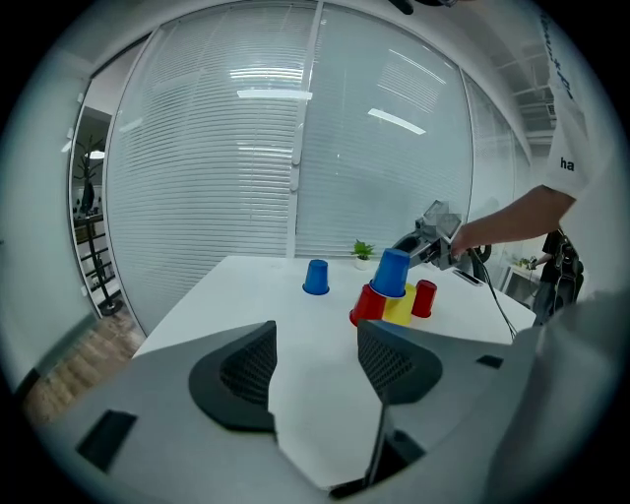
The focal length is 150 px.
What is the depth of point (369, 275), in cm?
51.4
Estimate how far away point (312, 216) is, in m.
0.576
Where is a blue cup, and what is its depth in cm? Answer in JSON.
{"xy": [390, 279], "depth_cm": 24.7}
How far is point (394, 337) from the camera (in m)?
0.062
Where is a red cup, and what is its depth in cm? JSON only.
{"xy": [370, 303], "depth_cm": 25.6}
